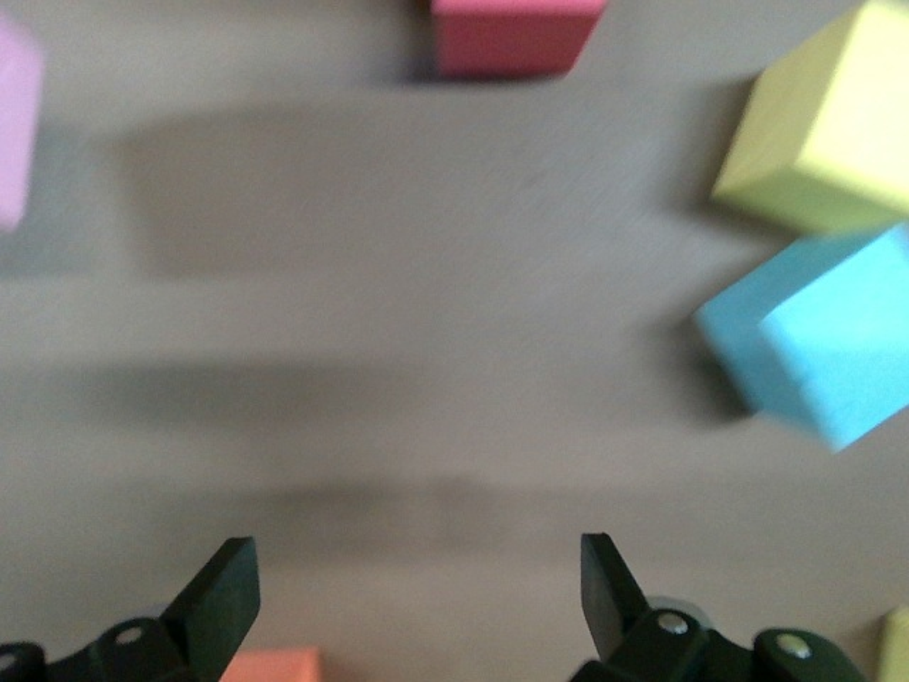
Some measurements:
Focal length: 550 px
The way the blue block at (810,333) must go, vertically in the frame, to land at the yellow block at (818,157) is up.
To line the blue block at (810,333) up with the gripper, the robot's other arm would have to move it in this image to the left.
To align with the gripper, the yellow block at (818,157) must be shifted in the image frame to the left.
